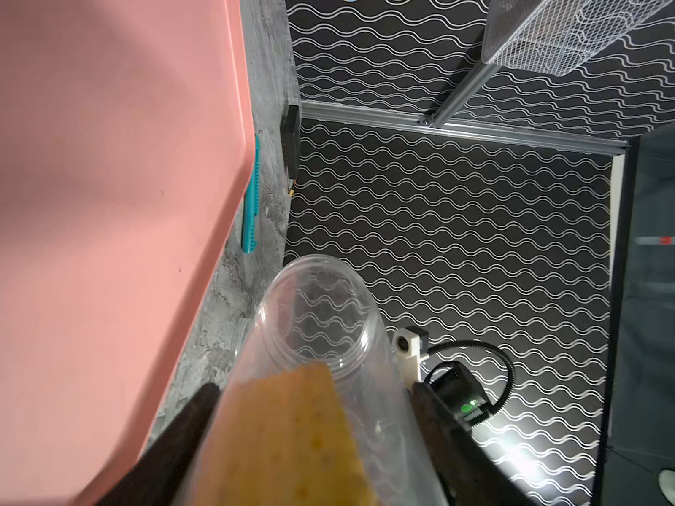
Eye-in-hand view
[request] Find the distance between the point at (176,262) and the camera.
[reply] I'd say 7.9 inches.
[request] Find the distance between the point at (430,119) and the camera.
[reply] I'd say 32.5 inches.
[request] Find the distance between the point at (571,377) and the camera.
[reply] I'd say 33.6 inches.
